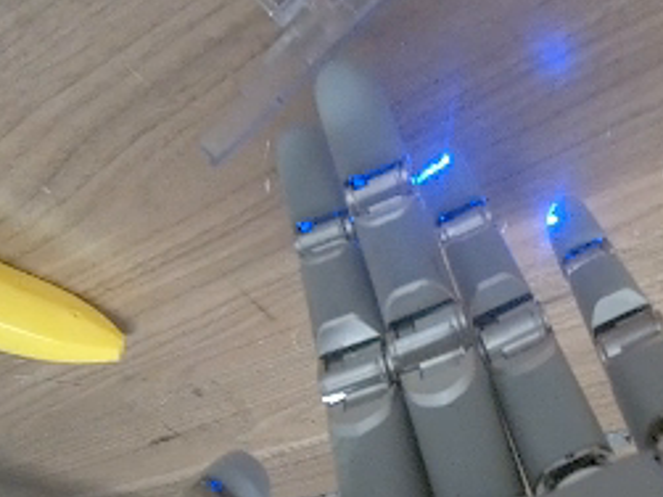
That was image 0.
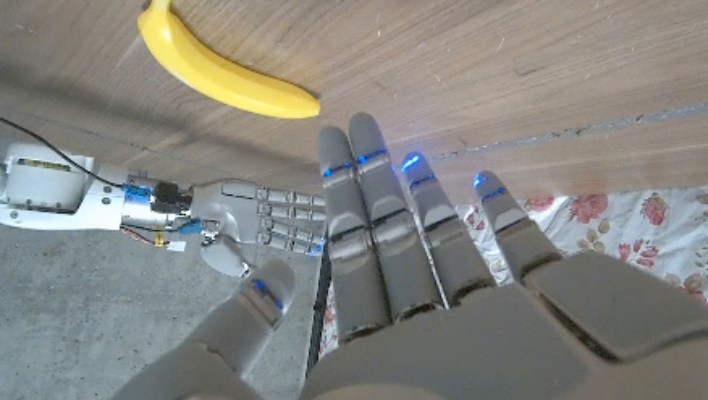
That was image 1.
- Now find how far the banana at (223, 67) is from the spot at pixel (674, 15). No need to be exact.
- 36 cm
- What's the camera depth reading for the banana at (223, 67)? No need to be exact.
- 37 cm
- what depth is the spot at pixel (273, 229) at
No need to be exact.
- 59 cm
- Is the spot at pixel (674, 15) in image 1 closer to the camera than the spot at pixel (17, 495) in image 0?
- yes
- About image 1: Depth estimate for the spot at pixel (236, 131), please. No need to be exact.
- 57 cm
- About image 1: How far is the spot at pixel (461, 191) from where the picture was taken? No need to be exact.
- 69 cm
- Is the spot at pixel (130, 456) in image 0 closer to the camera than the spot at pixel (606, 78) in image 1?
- no
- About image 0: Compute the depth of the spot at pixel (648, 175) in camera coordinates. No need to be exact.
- 21 cm
